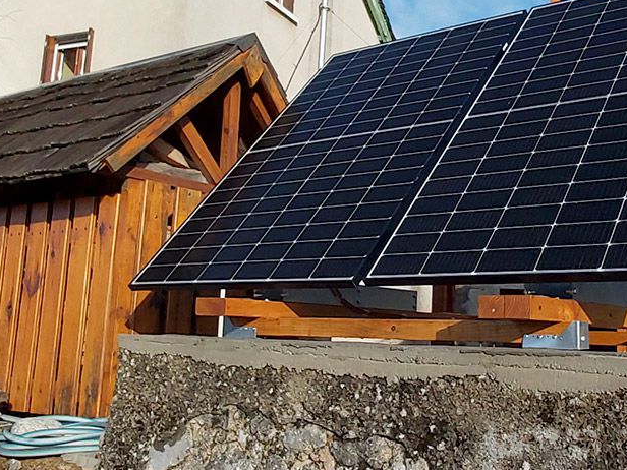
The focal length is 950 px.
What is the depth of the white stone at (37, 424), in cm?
557.4
